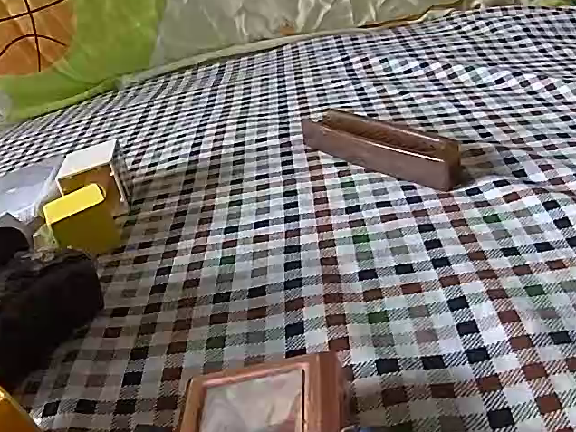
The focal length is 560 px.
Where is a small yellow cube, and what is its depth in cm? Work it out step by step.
Location: (81, 218)
Edges: (53, 234), (113, 212)
Apparent size = sqrt((113 - 53)**2 + (234 - 212)**2) = 64 px
Physical size ~ 2.9 cm
Depth = focal length * physical size / apparent size = 560 * 2.9 / 64 = 25.4 cm
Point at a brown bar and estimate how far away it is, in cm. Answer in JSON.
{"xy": [404, 153], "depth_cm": 24.0}
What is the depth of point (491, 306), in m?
0.166
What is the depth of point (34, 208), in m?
0.264
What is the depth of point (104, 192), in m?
0.275
